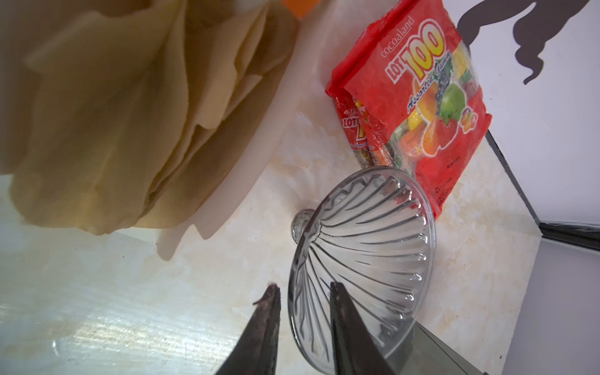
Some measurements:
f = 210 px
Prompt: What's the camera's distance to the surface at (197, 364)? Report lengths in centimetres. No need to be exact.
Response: about 16 centimetres

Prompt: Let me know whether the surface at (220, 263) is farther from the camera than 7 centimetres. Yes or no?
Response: yes

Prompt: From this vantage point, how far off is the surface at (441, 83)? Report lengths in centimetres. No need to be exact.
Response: about 19 centimetres

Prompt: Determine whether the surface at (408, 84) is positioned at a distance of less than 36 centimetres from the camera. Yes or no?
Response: yes

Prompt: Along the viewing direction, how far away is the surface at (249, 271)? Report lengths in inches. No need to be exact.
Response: about 7 inches

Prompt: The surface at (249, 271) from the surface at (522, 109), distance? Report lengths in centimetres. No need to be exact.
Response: about 45 centimetres

